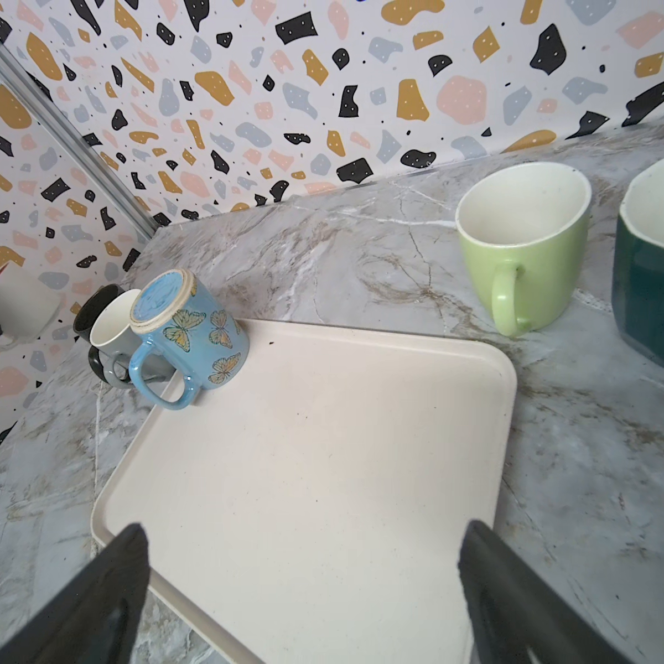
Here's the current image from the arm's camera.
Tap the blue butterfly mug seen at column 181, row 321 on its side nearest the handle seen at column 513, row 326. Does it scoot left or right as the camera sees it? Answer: Left
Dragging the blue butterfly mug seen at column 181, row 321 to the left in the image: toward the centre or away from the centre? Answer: Away from the centre
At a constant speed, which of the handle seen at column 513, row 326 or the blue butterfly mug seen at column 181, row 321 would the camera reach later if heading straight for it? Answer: The blue butterfly mug
